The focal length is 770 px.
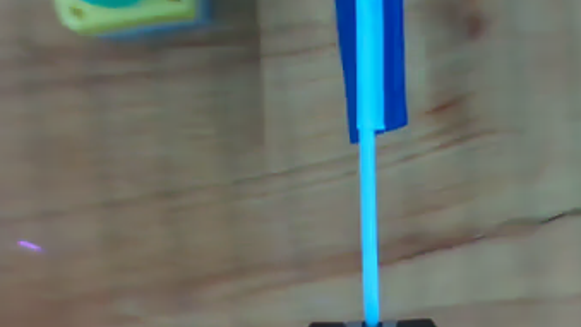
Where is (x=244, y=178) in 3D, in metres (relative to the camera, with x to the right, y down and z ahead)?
(-0.031, 0.010, 0.531)

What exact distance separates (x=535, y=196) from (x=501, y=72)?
87mm

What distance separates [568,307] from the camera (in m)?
0.513

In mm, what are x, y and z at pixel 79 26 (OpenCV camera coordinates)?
(-126, -83, 482)

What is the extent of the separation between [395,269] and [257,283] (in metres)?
0.094

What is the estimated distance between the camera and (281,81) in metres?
0.522

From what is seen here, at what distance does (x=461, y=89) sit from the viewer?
1.671ft

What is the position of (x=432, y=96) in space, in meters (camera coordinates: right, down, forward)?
(0.095, -0.045, 0.512)

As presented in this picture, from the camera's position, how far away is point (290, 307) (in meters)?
0.535

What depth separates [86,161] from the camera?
0.541 meters

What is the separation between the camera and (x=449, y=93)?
51.0cm

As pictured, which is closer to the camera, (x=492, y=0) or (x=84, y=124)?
(x=492, y=0)

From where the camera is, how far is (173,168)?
1.756 feet

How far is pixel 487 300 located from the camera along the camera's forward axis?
1.703ft

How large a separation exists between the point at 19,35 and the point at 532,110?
1.135 ft

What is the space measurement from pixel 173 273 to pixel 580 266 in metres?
0.276

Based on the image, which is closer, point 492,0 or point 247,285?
point 492,0

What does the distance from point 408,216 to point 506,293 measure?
8.5cm

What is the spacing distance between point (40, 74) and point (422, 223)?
27.5 centimetres

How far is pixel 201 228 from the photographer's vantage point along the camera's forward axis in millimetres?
537
